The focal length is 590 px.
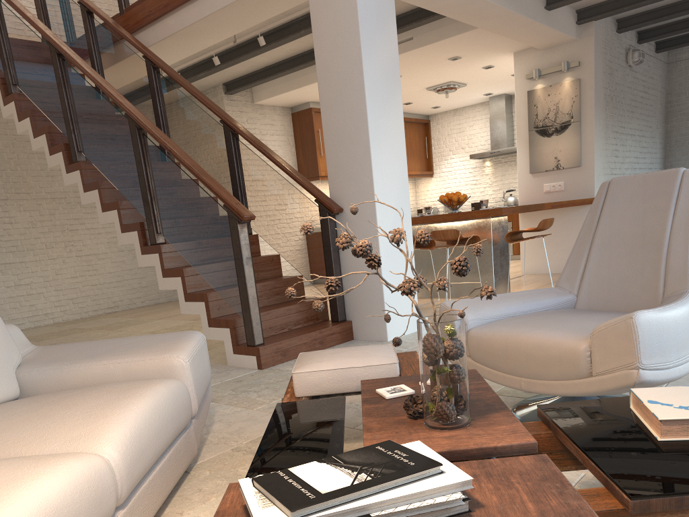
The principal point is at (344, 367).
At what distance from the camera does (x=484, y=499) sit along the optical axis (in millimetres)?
1104

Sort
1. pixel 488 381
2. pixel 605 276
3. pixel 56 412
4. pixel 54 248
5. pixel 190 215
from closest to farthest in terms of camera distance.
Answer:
pixel 56 412 < pixel 605 276 < pixel 488 381 < pixel 190 215 < pixel 54 248

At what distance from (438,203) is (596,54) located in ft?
16.3

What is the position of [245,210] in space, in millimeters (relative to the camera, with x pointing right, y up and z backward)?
(-658, 1043, -3887)

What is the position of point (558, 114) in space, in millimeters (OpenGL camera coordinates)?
(2656, 3136, -7271)

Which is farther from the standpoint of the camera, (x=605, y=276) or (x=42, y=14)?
(x=42, y=14)

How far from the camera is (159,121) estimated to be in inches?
221

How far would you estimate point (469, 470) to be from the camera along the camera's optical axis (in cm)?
123

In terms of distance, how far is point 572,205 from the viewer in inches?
265

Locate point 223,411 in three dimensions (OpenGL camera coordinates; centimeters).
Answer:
(-66, -24, -320)

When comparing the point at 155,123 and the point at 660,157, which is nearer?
the point at 155,123

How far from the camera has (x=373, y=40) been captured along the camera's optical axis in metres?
4.17

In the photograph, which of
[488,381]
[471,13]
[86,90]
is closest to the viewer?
[488,381]

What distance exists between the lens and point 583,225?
2.84 m

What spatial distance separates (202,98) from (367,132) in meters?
1.81

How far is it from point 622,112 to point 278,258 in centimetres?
560

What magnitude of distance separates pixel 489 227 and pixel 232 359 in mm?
3205

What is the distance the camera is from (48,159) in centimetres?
537

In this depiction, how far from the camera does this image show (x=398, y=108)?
4.45 meters

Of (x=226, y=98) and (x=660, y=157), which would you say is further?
(x=660, y=157)

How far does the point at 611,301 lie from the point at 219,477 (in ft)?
6.23

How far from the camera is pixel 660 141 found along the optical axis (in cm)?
924

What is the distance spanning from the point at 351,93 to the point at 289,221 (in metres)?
1.12
